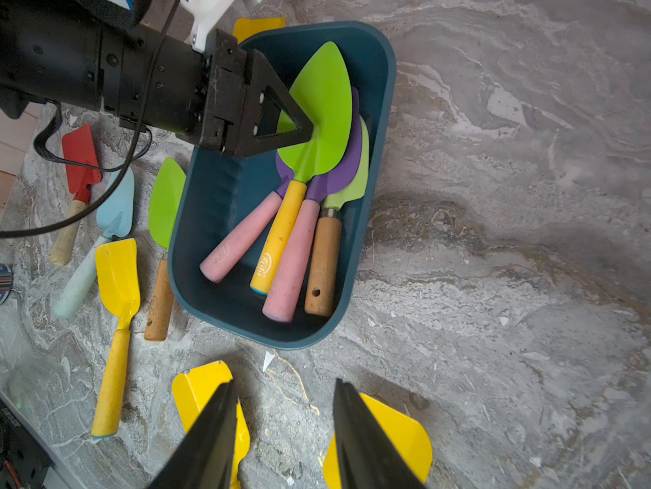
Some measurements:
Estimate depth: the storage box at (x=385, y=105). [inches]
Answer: Approx. 8.0 in
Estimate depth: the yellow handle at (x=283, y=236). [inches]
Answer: Approx. 9.5 in
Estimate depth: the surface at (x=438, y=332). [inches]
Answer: Approx. 9.3 in
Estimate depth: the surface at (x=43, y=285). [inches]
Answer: Approx. 13.9 in
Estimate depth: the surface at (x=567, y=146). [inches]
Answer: Approx. 9.3 in
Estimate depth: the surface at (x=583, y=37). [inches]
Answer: Approx. 9.7 in
